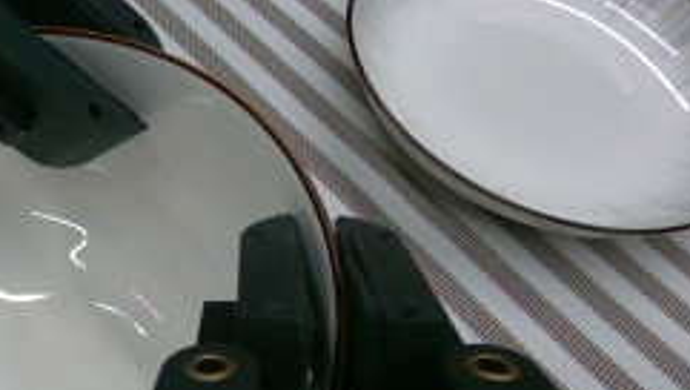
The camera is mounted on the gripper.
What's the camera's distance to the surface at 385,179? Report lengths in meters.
~0.266 m

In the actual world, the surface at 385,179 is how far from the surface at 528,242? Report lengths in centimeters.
~6.3 cm

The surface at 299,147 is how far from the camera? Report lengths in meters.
~0.266 m

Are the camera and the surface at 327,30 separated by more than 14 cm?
yes

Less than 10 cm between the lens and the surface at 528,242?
no

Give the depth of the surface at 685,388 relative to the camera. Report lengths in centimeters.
~24.1 cm

